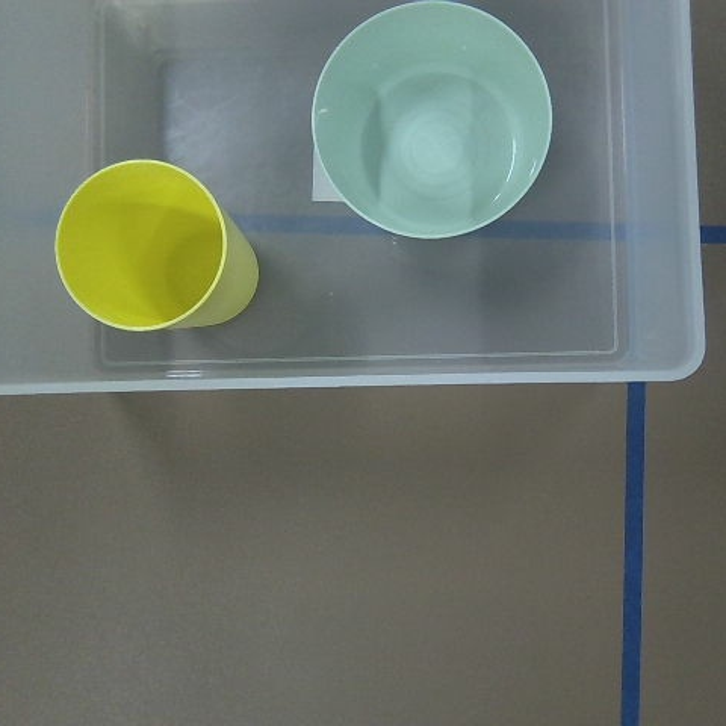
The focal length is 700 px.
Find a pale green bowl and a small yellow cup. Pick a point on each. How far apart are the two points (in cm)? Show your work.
Pale green bowl: at (431, 118), depth ≈ 39.3 cm
Small yellow cup: at (141, 244), depth ≈ 36.1 cm
Gap across the image ≈ 16.6 cm
Depth gap = 39.3 - 36.1 = 3.2 cm
Total distance = √(gap across the image² + depth gap²) = √(16.6² + 3.2²) = 16.9 cm
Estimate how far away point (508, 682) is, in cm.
38.2
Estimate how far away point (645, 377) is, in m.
0.289
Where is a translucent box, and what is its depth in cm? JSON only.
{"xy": [664, 304], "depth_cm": 32.8}
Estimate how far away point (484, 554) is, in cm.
38.4
